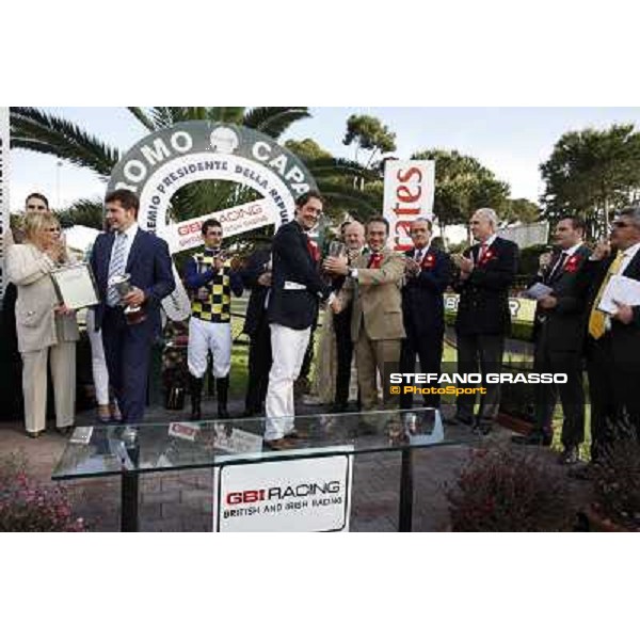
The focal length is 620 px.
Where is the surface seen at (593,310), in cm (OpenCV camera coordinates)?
(162, -5, 367)

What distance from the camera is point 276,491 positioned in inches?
112

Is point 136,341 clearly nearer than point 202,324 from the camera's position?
Yes

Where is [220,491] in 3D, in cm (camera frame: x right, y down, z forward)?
(-44, 76, 275)

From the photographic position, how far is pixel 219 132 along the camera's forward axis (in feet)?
14.5

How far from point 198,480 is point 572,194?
2.86 metres

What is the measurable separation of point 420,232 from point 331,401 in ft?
4.78

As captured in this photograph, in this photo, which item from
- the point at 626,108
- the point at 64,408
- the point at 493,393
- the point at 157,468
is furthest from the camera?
the point at 64,408

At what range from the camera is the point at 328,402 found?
15.7ft

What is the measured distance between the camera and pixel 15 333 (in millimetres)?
4547

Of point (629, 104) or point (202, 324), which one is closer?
point (629, 104)

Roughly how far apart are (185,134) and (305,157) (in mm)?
955

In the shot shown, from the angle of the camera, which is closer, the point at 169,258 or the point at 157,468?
the point at 157,468

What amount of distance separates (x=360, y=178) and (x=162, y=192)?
163 centimetres

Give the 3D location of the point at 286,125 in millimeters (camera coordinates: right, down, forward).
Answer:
(-250, -1447, 4609)

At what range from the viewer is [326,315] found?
17.5 feet

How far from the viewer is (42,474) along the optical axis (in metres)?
3.73

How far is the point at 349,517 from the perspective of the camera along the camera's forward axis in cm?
308

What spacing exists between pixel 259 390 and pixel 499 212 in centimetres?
224

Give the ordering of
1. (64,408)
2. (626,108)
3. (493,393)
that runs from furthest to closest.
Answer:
(64,408) > (493,393) > (626,108)

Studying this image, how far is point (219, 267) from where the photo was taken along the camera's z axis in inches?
184

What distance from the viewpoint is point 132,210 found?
3.70 meters

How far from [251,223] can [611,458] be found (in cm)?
301
